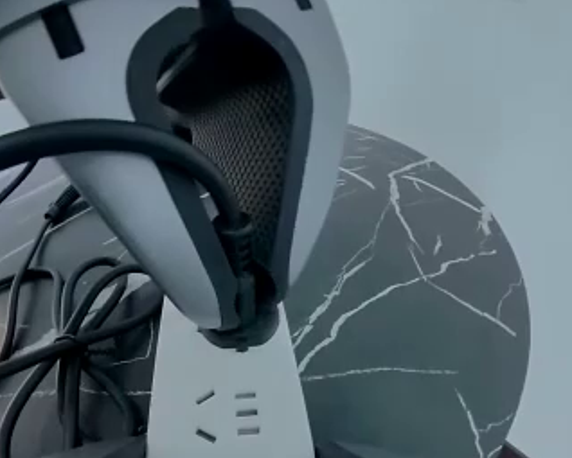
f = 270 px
**What's the distance from my viewpoint to the surface at column 303, row 361 (cm)? Tell me briefly.**
Its depth is about 12.0 centimetres.

**Does the surface at column 223, row 282 sit beyond the 20 centimetres mark from the camera? (yes/no)**
No

**What's the distance to the surface at column 112, row 272 from the camera position (cm)? Tell me briefly.**
About 13.8 centimetres from the camera.

**Give me the depth of the surface at column 81, row 378. [cm] Tell me briefly.**
I'd say 9.6 centimetres.

**delta depth the surface at column 128, row 288 vs the surface at column 434, row 361 (cm)? Tell me briefly.**
The surface at column 128, row 288 sits 2.6 centimetres further back.

